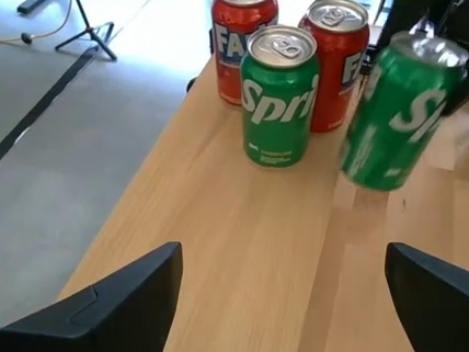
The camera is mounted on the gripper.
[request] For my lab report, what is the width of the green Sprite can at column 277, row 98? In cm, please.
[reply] about 6.1cm
